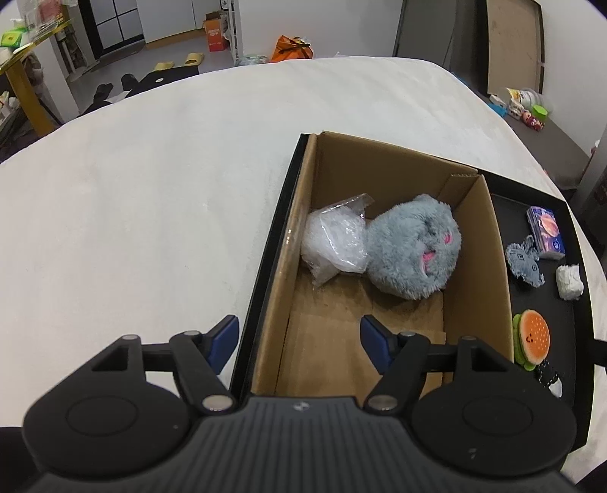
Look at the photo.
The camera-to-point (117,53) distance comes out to 185.7cm.
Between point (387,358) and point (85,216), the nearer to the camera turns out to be point (387,358).
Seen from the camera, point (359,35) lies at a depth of 119.3cm.
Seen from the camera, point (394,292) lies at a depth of 19.8cm.
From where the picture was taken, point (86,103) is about 138.1cm away.
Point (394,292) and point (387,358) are 10.7cm apart.
